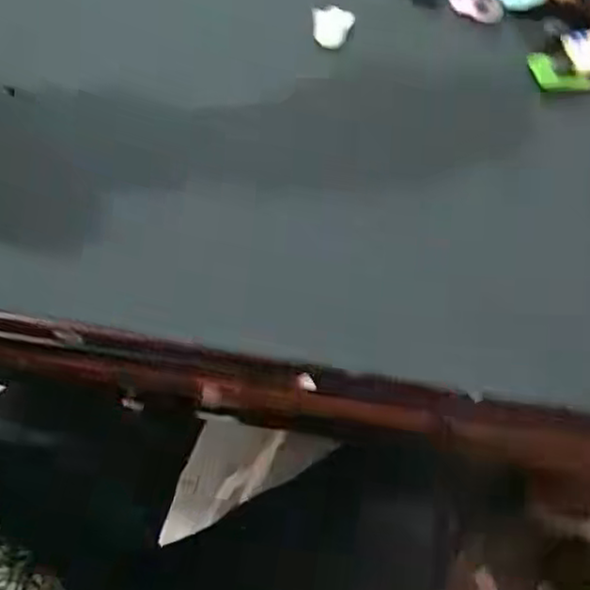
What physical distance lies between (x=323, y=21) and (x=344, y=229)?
14.7cm

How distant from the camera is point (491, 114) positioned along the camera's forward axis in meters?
0.367

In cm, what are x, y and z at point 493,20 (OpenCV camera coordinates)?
(11.4, -15.9, 36.6)

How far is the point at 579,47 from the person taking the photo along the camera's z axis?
335mm

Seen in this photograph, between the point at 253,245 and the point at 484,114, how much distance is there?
0.211 metres

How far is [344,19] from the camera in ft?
1.250

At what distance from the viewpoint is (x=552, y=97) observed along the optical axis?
0.342 meters

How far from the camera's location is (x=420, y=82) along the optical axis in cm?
38.4

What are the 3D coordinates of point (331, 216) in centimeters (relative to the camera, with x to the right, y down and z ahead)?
(2.7, -5.7, 47.6)

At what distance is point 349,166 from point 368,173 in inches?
0.58

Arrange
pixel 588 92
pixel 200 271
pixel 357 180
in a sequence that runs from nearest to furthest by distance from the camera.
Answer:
1. pixel 588 92
2. pixel 357 180
3. pixel 200 271

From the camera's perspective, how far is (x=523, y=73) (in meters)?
0.349

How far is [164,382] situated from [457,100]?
0.228 meters

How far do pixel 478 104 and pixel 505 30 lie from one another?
0.144 ft

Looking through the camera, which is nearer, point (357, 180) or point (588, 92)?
point (588, 92)

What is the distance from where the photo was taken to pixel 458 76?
1.218ft

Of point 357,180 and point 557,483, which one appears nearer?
point 357,180

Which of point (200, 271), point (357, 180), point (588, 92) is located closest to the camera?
point (588, 92)

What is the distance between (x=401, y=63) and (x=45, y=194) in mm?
270

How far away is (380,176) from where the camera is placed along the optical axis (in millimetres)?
435

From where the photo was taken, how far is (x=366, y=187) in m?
0.447

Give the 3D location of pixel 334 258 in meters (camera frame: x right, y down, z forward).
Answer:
(0.031, -0.028, 0.494)
